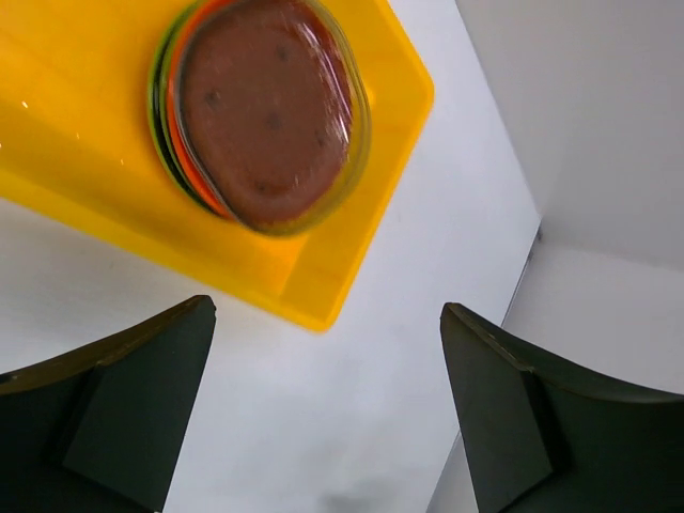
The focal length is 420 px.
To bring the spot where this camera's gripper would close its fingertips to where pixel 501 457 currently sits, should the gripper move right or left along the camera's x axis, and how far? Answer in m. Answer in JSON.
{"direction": "right", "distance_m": 0.041}

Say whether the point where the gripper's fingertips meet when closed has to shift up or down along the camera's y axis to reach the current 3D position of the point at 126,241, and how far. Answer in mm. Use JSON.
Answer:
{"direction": "up", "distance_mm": 27}

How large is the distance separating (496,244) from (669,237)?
304 millimetres

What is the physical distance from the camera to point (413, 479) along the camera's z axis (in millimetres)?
682

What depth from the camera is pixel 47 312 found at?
245 mm

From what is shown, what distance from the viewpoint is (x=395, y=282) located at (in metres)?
0.514

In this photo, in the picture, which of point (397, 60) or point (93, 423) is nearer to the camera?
point (93, 423)

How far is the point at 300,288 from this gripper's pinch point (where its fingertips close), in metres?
0.219

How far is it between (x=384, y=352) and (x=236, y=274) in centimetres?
26.1

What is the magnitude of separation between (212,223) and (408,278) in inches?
11.44

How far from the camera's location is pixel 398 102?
1.273ft

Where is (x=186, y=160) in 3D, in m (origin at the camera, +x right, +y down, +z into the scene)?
(-0.087, -0.056, 0.235)

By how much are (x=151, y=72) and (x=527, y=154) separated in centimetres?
61.1

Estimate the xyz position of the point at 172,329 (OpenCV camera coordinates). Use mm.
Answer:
(-47, 19, 117)

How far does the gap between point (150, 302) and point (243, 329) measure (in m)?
0.087

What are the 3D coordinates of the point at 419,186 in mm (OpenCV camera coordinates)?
(93, -89, 505)

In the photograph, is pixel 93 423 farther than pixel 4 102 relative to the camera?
No

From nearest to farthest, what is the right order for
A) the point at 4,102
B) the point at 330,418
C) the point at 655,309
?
1. the point at 4,102
2. the point at 330,418
3. the point at 655,309

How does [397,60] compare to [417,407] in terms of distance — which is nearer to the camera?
[397,60]

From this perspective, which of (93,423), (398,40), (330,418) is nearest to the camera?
(93,423)

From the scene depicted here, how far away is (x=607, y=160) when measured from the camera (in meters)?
0.612

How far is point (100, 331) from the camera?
27.0cm

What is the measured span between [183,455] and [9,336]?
16.8 cm

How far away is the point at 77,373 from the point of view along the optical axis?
8.0 centimetres

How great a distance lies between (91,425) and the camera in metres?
0.080

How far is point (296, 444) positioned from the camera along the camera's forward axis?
442 mm

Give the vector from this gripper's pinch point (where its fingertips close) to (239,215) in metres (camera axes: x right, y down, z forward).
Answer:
(-0.059, -0.045, 0.118)
